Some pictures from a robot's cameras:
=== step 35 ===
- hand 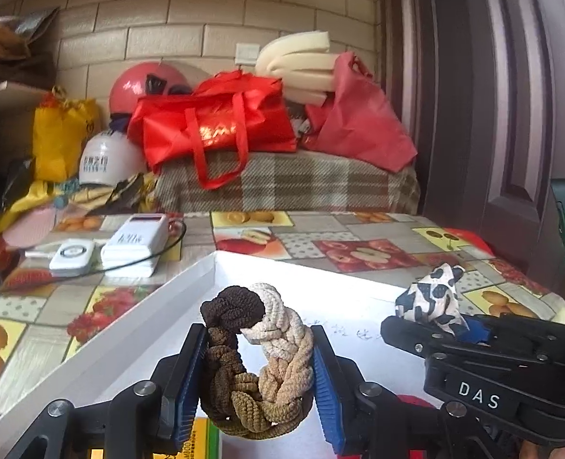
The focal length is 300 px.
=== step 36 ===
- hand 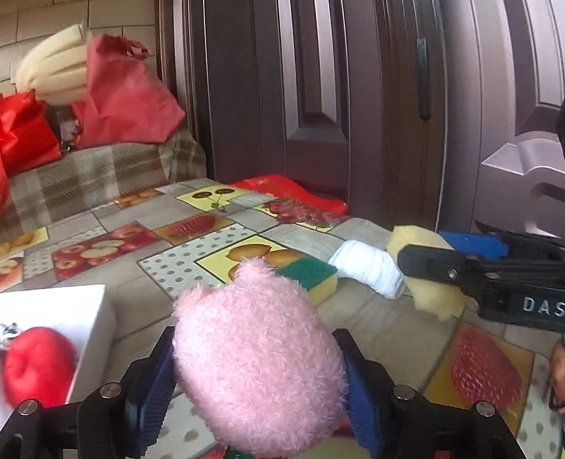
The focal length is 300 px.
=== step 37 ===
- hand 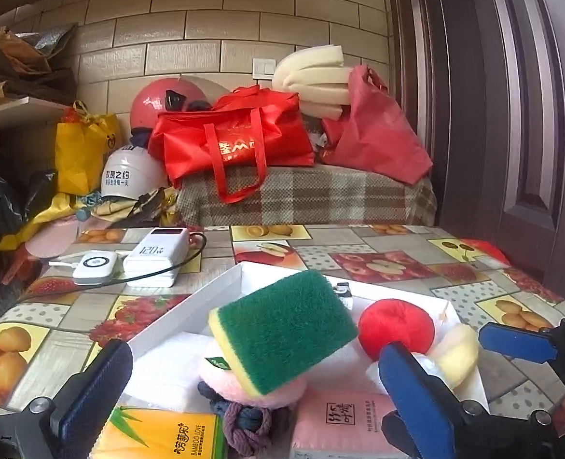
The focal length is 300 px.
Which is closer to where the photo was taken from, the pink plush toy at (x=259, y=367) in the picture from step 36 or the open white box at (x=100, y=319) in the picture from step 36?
The pink plush toy

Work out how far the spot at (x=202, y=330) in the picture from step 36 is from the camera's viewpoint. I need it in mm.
96mm

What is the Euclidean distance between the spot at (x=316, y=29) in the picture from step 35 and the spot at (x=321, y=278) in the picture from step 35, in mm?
1065mm

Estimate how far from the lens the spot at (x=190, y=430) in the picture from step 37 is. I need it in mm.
129mm

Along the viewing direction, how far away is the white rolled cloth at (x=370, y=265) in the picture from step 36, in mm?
270mm

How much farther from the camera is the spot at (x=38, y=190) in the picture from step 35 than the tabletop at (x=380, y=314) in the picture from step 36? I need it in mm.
370mm

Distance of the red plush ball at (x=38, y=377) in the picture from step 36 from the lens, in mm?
109mm

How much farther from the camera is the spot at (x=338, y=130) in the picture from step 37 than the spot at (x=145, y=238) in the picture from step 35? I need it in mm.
507mm

